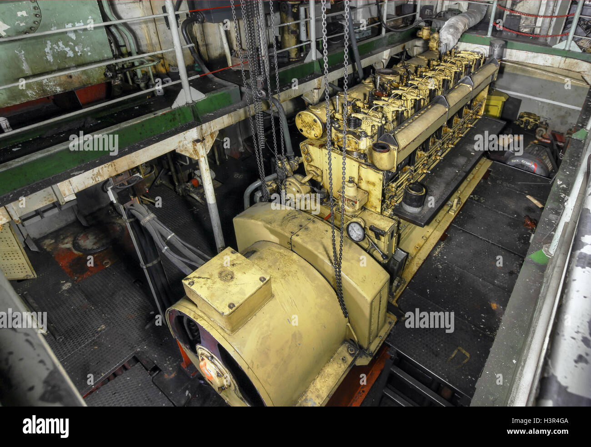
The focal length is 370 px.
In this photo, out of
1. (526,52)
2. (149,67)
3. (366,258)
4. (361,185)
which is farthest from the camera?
(526,52)

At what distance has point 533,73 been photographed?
595 cm

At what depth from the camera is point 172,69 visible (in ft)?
18.5

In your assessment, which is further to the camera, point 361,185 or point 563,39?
point 563,39

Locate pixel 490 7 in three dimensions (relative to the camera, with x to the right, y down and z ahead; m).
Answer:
(3.57, -3.97, 6.84)

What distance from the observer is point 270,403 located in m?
2.45

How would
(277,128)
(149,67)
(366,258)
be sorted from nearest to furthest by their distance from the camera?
1. (366,258)
2. (149,67)
3. (277,128)

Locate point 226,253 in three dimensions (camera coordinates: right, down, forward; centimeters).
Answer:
(-50, 22, 268)

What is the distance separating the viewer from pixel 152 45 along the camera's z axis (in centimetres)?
554

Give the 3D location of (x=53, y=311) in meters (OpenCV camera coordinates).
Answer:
(-2.91, 1.06, 4.48)

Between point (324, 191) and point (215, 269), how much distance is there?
1899 millimetres

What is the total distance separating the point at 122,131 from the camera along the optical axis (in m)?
3.41

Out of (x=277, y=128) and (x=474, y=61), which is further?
(x=277, y=128)

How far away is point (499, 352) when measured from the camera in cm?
172

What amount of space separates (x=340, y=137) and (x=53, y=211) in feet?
14.7

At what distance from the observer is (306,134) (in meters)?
3.93

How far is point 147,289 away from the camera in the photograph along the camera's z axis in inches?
186

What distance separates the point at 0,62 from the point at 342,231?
3.14 m

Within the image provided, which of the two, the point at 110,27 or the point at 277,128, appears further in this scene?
the point at 277,128

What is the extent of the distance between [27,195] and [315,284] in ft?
7.83

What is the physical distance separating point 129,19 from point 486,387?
376 centimetres

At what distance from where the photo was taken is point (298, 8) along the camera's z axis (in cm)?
562

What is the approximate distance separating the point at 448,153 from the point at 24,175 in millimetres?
4657
